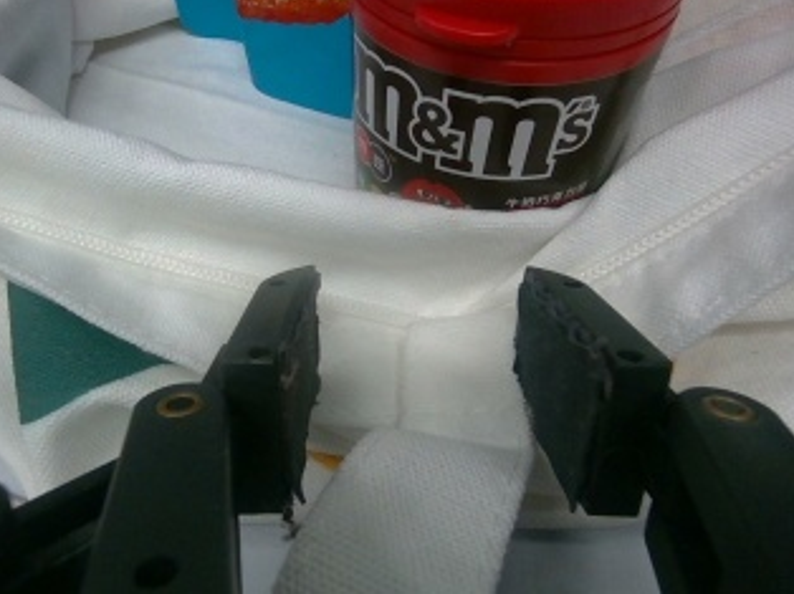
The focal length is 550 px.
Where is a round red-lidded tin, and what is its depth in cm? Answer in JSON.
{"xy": [504, 69], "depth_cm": 9.1}
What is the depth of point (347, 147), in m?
0.175
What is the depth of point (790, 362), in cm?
11.5
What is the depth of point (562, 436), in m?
0.078
